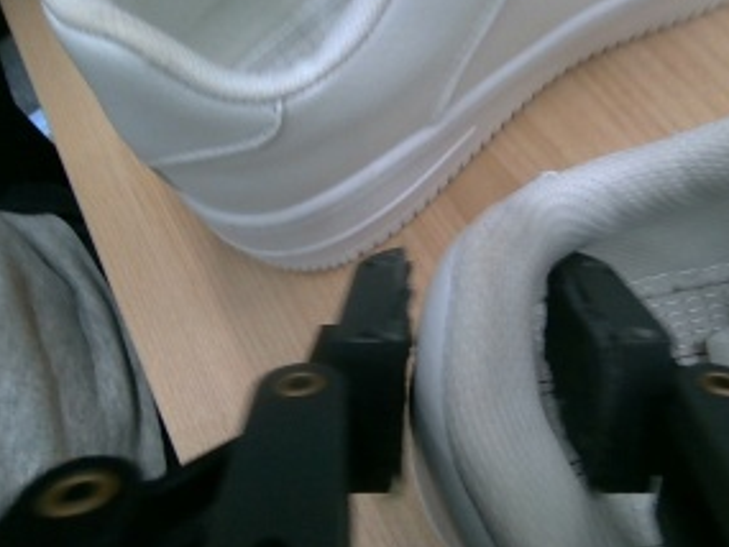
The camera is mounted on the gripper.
Seen from the camera, the surface at (546, 121) lies at a depth of 180 millimeters.
Taking the surface at (308, 387) as the reference, the surface at (221, 412) is farther away by 114 millimeters.
Along the optical axis, the surface at (205, 417) is offset behind the surface at (714, 313) by 59 millimeters.
The estimated depth of the surface at (246, 389) from the camera is 187 millimeters.
The surface at (308, 387) and the surface at (205, 417) sit about 127 millimeters from each other.
Measured point to point, the surface at (714, 313) and the surface at (341, 144) are 105 millimeters apart.
Looking through the camera, the surface at (341, 144) is about 146 millimeters away.
